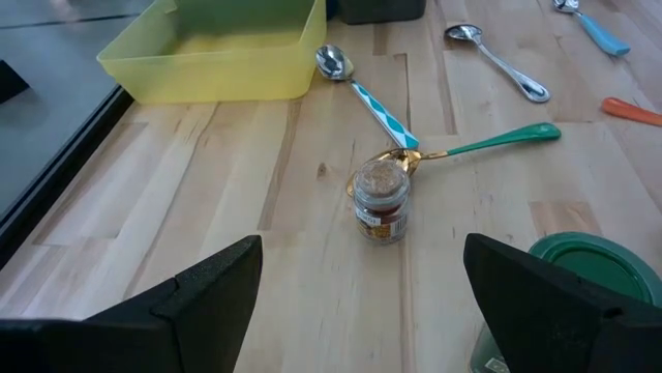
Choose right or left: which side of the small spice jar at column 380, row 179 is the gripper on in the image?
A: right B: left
B

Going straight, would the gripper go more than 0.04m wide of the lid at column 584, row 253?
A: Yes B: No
A

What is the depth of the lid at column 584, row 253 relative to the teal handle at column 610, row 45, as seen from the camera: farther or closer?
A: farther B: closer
B

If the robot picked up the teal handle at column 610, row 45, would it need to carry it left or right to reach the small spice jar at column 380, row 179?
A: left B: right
A

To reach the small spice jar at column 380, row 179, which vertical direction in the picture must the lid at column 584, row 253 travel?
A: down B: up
B

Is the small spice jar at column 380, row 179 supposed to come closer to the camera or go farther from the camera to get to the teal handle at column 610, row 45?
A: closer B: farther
B

